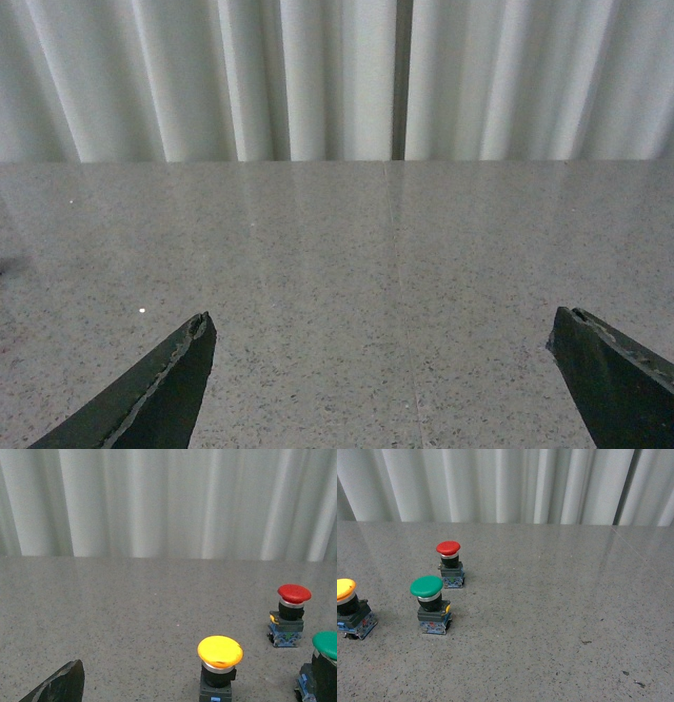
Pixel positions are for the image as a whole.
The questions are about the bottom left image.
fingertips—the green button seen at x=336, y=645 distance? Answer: 20.2 cm
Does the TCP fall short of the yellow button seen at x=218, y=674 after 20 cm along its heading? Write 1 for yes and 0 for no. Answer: 0
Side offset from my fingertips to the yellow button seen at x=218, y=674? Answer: right 3.3 cm
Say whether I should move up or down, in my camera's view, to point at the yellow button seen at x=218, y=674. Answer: down
